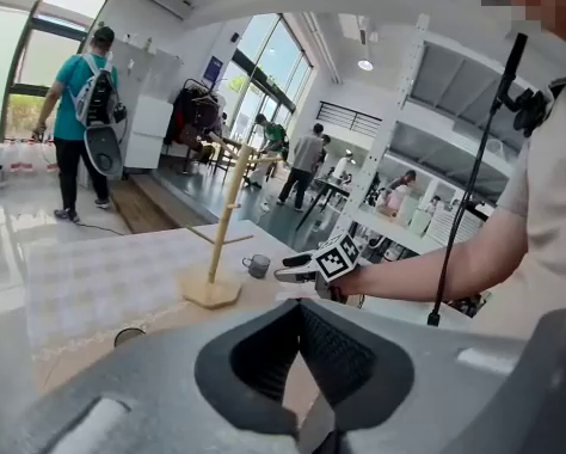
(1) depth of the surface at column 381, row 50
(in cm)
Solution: 340.0
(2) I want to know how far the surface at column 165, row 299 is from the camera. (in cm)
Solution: 34.5
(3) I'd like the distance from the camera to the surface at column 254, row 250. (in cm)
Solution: 66.1
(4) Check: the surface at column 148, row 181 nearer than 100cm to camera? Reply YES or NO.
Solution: NO
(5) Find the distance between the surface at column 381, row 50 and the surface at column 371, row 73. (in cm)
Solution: 95.2
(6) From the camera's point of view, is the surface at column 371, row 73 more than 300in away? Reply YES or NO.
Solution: NO
